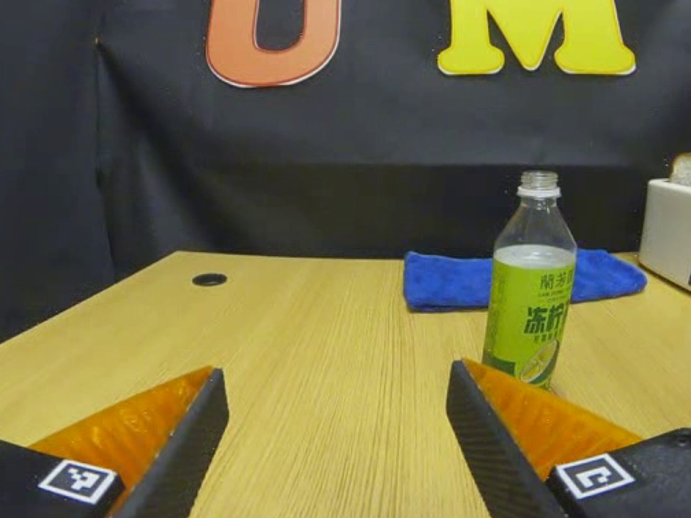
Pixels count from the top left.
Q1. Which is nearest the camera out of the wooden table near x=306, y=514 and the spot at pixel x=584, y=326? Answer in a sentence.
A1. For the wooden table near x=306, y=514 versus the spot at pixel x=584, y=326, closer to the camera is the wooden table near x=306, y=514.

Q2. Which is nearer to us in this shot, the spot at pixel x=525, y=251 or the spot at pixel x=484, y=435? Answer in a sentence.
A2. From the camera's viewpoint, the closer of the spot at pixel x=525, y=251 and the spot at pixel x=484, y=435 is the spot at pixel x=484, y=435.

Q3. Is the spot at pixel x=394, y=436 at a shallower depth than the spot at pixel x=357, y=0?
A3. Yes.

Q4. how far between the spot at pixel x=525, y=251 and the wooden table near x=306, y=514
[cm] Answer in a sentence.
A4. Measured in 3D, the distance from the spot at pixel x=525, y=251 to the wooden table near x=306, y=514 is 22.3 cm.

